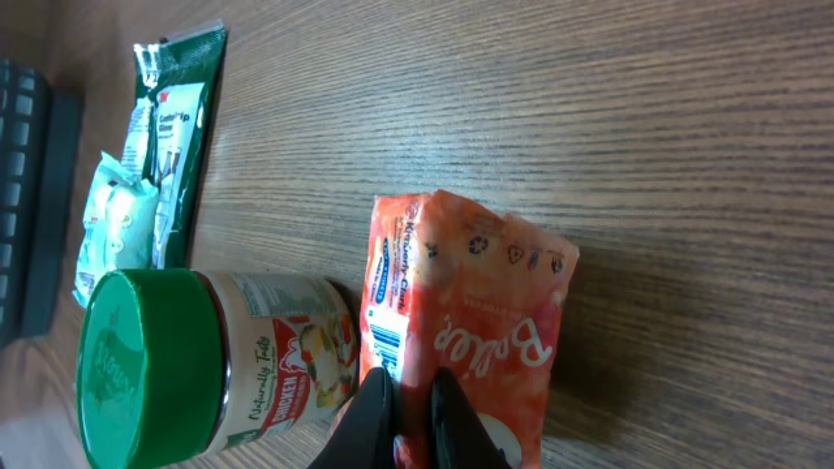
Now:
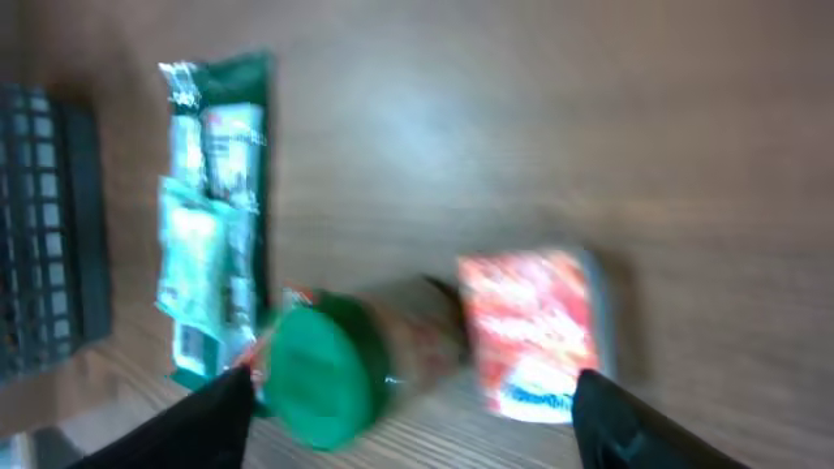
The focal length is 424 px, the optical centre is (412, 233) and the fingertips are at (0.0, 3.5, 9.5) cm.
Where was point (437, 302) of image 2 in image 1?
[325, 302]
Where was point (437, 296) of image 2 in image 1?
[329, 295]
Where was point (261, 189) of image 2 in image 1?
[192, 172]
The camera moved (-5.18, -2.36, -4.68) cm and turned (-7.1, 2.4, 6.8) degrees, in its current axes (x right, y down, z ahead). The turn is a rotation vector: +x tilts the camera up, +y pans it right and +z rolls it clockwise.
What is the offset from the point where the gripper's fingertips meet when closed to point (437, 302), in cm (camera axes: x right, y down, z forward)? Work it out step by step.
Same point in image 1: (325, 302)
Lens distortion: small
Corrected for the turn = (325, 302) rotated by (7.1, -2.4, -6.8) degrees = (313, 260)
Parallax in x = 313 − 437 = -124 px
Pixels from centre = 313 − 412 = -99 px
Depth = (focal length × move right − pixels from centre × move ahead) / parallax = (424 × (-5.18) − (-99) × (-4.68)) / (-124) = (-2196.32 − 463.32) / (-124) = -2659.64 / (-124) = 21.4 cm
Right of the camera = (x − centre x) × depth / focal length = (437 − 412) × 21.4 / 424 = 1.3 cm
Down from the camera = (y − centre y) × depth / focal length = (302 − 233) × 21.4 / 424 = 3.5 cm
From the fingertips = (right, down, depth) − fingertips = (1.3, 3.5, 21.4) − (0.0, 3.5, 9.5) = (1.3, 0.0, 11.9) cm
Between the fingers? no
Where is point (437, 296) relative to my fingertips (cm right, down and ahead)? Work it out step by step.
Same point in image 1: (329, 295)
Lens distortion: small
Corrected for the turn = (329, 295) rotated by (7.1, -2.4, -6.8) degrees = (316, 253)
Parallax in x = 316 − 437 = -121 px
Pixels from centre = 316 − 412 = -96 px
Depth = (focal length × move right − pixels from centre × move ahead) / parallax = (424 × (-5.18) − (-96) × (-4.68)) / (-121) = (-2196.32 − 449.28) / (-121) = -2645.6 / (-121) = 21.9 cm
Right of the camera = (x − centre x) × depth / focal length = (437 − 412) × 21.9 / 424 = 1.3 cm
Down from the camera = (y − centre y) × depth / focal length = (296 − 233) × 21.9 / 424 = 3.3 cm
From the fingertips = (right, down, depth) − fingertips = (1.3, 3.3, 21.9) − (0.0, 3.5, 9.5) = (1.3, -0.2, 12.4) cm
Between the fingers? no
